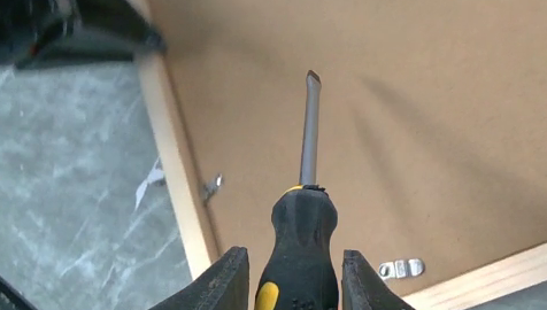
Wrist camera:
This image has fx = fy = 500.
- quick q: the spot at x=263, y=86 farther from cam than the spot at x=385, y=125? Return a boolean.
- true
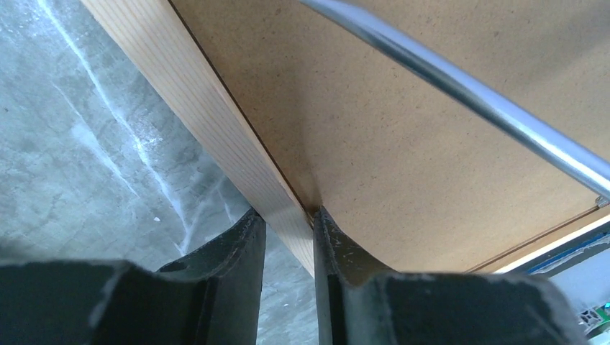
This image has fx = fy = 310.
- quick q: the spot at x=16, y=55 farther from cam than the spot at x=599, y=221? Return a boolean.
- false
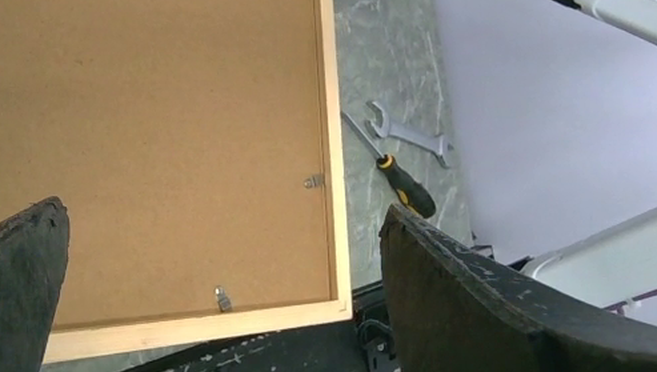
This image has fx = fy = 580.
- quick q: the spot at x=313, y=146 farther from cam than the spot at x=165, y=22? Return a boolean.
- true
